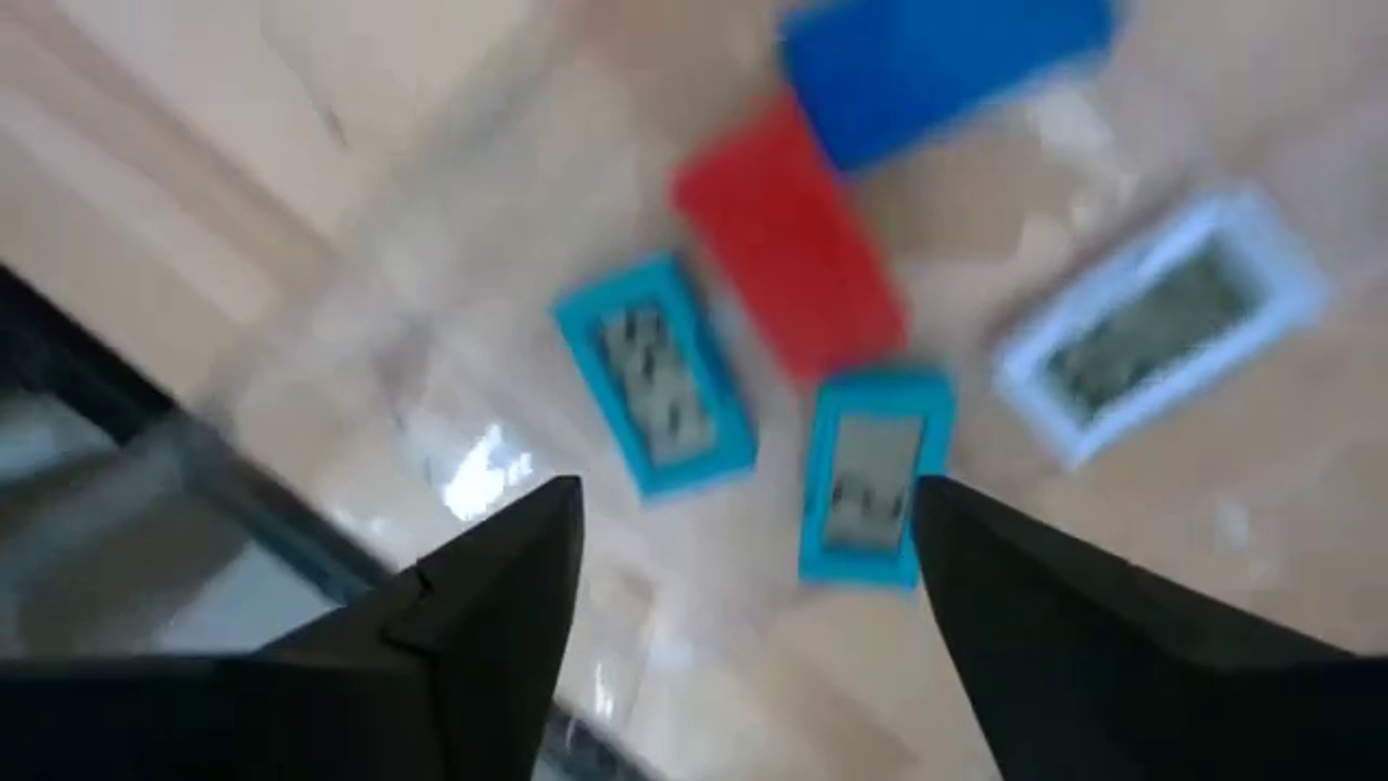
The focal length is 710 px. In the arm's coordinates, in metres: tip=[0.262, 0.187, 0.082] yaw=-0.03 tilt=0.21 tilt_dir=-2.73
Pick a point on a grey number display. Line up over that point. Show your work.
Grey number display: at (643, 356)
Spot straight below the gripper: (791, 329)
Offset right in the picture ≈ -0.039 m
Offset up in the picture ≈ -0.010 m
Picture right, in the arm's axes = (cos(yaw), sin(yaw)) = (cos(-0.03), sin(-0.03)) = (1.000, -0.030)
Picture up, in the arm's axes = (-sin(yaw), cos(yaw)) = (0.030, 1.000)
Move = offset right · picture right + offset up · picture up = -0.039 · (1.000, -0.030) + (-0.010) · (0.030, 1.000) = (-0.039, -0.009) m
New position = tip + move = (0.262, 0.187) + (-0.039, -0.009) = (0.223, 0.178) m
Distance to move = √((-0.039)² + (-0.009)²) = 0.040 m
Already lined up (within 0.02 m)? 0.040 ≥ 0.02, so no
